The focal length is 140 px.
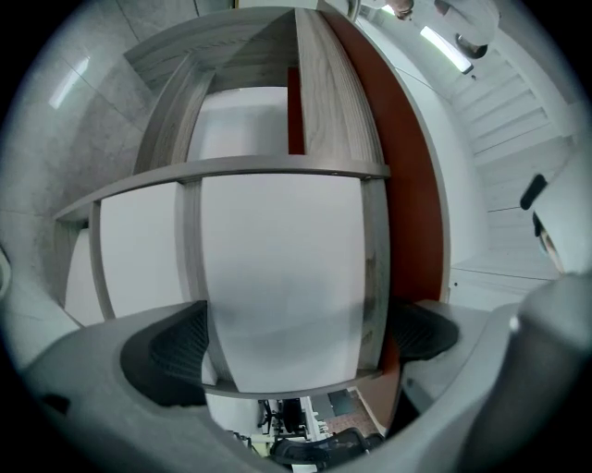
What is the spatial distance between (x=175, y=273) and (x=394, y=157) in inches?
7.98

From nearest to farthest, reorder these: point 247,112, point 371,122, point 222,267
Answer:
point 222,267 < point 371,122 < point 247,112

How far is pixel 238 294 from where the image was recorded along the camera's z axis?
9.6cm

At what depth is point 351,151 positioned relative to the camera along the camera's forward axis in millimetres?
107

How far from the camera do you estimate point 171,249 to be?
3.13 inches

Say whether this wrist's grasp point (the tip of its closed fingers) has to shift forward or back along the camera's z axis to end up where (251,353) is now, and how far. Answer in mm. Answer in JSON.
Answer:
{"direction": "back", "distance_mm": 23}

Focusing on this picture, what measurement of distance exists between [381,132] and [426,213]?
0.307ft

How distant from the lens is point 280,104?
550 millimetres

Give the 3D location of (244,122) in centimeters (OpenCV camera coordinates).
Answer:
(-24.4, -51.4, 51.8)

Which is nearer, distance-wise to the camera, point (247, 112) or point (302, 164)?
point (302, 164)

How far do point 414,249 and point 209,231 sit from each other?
0.502 feet

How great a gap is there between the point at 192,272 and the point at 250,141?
611 mm

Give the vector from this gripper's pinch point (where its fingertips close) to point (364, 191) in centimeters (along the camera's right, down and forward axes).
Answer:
(4.9, -9.0, 0.0)

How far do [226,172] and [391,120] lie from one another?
0.493 feet

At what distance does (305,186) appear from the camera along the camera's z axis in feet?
0.307

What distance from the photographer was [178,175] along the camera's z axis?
0.259 ft

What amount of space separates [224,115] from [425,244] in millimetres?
847

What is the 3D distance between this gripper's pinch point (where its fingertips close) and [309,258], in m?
0.040

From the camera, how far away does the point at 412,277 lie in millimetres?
94

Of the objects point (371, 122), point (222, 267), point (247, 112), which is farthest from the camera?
point (247, 112)

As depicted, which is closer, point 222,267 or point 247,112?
point 222,267

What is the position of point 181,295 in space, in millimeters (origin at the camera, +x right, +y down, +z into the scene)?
(-88, 46, 83)

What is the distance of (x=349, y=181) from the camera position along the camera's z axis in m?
0.101

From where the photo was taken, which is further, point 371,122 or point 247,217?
point 371,122

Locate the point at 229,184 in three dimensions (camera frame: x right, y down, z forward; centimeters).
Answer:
(-4.5, -3.3, 8.4)

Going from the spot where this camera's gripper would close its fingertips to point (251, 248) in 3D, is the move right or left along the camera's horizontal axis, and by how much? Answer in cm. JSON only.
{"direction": "left", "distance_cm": 3.8}

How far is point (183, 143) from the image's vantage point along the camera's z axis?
30.4 cm
